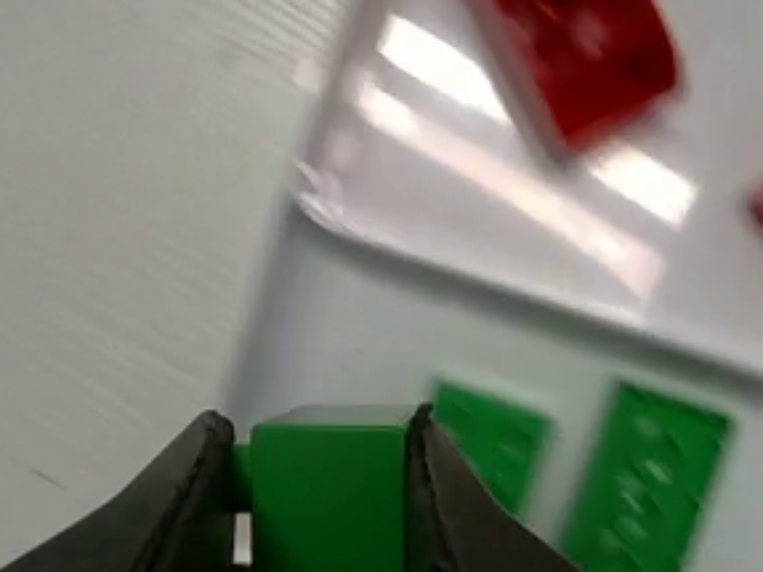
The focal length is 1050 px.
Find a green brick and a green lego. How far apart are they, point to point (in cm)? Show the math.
Green brick: pixel (498, 432), depth: about 26.1 cm
Green lego: pixel (634, 525), depth: about 26.6 cm
Offset across the image: about 4.3 cm
Depth offset = 26.6 - 26.1 = 0.5 cm
Straight-line distance = sqrt(offset across the image^2 + depth offset^2) = sqrt(4.3^2 + 0.5^2) = 4.3 cm
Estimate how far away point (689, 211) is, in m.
0.271
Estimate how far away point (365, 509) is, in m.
0.126
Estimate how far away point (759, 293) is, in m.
0.270
